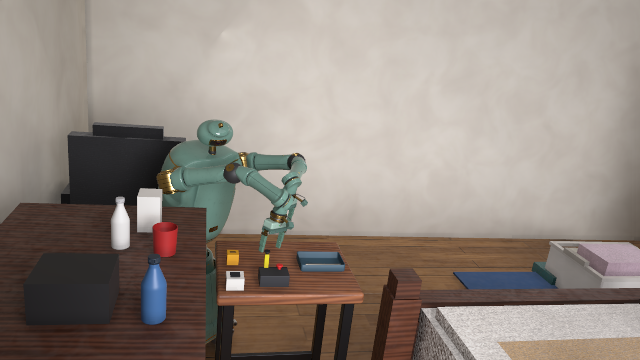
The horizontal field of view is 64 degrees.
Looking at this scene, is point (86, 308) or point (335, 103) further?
point (335, 103)

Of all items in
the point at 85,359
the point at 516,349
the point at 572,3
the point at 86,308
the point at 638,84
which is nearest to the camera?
the point at 85,359

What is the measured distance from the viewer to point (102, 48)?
372.9 centimetres

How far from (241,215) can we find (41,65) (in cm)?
204.9

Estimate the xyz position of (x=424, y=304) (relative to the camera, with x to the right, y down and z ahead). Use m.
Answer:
(0.429, 0.512, 2.115)

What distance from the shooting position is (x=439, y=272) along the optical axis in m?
4.151

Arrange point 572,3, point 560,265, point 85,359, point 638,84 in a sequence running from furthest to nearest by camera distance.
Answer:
1. point 638,84
2. point 572,3
3. point 560,265
4. point 85,359

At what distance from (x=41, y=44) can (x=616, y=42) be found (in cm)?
450.7

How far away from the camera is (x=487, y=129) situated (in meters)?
4.572

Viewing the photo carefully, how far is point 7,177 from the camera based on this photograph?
2.301 meters

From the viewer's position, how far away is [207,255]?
2834 mm

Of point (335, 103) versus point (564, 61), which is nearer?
point (335, 103)

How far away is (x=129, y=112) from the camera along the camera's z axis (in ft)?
12.833

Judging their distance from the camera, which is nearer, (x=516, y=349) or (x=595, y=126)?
(x=516, y=349)

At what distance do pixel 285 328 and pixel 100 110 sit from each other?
2142 millimetres

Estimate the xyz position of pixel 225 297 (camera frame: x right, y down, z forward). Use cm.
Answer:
(-36.7, 45.6, 199.9)

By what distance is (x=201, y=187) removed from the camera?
239.3 centimetres

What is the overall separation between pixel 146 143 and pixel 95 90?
132.5cm

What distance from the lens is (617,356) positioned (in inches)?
72.69

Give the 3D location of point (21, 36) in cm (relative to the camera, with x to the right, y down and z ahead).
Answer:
(-139.3, -67.0, 240.3)

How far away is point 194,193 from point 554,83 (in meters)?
3.546

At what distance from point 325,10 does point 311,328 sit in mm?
2352

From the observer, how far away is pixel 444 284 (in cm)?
396.7
